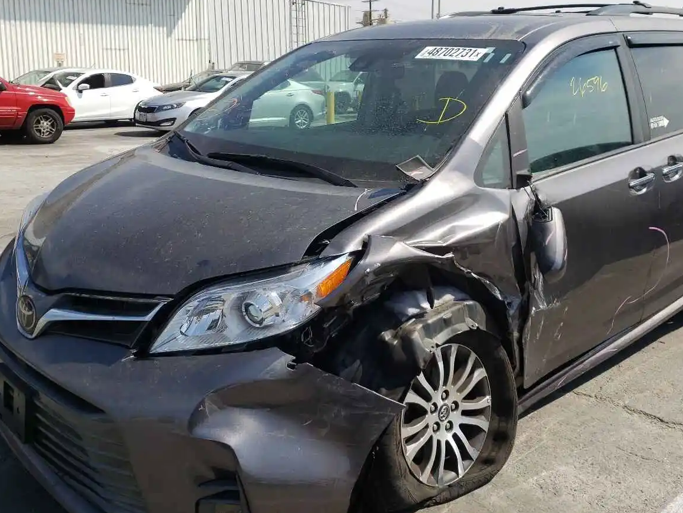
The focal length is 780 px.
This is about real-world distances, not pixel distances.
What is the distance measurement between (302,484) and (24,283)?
1263 mm

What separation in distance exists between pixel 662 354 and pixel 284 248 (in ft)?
9.44

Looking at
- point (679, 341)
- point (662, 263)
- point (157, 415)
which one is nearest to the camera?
point (157, 415)

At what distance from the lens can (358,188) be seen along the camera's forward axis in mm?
2812

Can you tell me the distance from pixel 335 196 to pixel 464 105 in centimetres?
75

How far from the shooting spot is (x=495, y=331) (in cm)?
289

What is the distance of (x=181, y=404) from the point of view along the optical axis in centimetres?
223

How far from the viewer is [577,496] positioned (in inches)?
119

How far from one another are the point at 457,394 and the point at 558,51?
1.60 m

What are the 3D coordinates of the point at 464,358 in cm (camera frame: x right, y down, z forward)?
(44, 36, 278)

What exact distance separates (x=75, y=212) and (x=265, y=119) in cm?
104

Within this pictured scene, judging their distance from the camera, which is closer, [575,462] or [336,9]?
[575,462]

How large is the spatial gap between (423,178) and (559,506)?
4.39 feet

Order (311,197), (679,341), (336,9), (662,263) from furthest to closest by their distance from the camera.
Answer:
(336,9), (679,341), (662,263), (311,197)

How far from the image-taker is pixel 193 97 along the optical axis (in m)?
17.7

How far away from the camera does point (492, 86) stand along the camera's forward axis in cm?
314

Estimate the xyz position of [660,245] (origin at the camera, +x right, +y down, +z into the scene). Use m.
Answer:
(1.58, -0.05, 3.79)

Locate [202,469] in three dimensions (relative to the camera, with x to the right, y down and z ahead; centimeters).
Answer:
(-38, 58, 221)

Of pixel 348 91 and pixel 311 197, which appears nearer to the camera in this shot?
pixel 311 197

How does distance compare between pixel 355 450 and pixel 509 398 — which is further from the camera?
pixel 509 398

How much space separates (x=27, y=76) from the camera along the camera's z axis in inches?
735

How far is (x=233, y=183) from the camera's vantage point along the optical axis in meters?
2.98

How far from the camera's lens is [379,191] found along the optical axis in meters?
2.77
